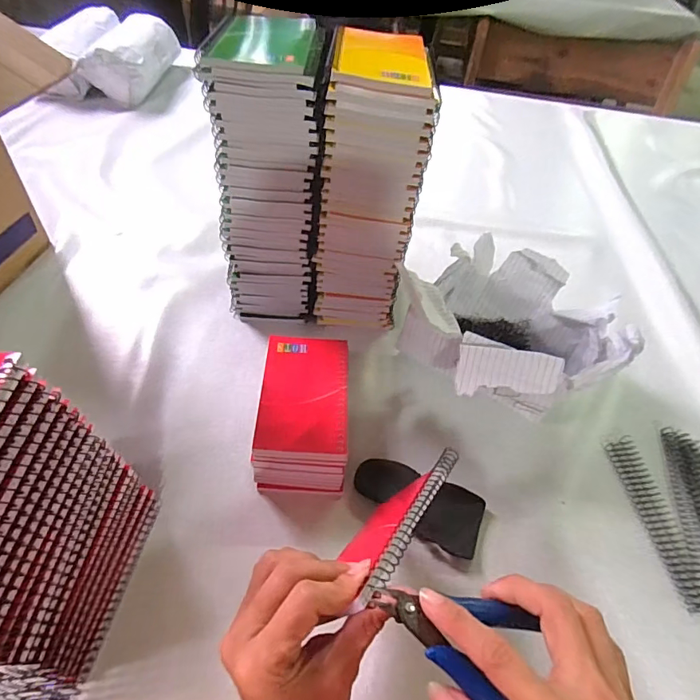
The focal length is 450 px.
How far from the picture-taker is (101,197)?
68.3 centimetres

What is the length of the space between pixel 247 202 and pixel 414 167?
0.544ft

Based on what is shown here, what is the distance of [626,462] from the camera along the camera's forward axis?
0.460 metres

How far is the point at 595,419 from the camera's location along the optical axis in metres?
0.496

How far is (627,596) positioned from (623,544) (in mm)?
45

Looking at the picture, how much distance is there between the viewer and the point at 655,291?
0.640 metres

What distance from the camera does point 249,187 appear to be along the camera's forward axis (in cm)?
43.3

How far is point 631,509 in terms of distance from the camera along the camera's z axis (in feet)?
1.416

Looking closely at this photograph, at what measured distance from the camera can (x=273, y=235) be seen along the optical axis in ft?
1.540

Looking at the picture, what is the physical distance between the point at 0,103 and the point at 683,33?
7.940 feet

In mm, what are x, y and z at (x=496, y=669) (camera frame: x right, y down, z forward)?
(67, 146, 205)

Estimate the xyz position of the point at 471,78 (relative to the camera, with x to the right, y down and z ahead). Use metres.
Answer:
(0.531, -1.185, 1.956)

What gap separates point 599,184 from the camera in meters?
0.817

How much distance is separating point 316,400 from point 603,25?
93.61 inches

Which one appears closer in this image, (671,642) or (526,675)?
(526,675)

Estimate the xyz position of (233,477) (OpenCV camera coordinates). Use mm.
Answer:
(-110, 121, 425)

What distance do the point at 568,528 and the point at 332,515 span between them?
0.217 m

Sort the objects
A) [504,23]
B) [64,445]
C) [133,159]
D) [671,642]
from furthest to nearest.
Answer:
[504,23]
[133,159]
[671,642]
[64,445]

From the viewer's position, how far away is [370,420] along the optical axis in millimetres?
480

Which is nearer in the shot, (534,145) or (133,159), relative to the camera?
(133,159)

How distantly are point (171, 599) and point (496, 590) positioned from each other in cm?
25.3

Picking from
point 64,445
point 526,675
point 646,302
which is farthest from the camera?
point 646,302

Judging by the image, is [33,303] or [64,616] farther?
[33,303]
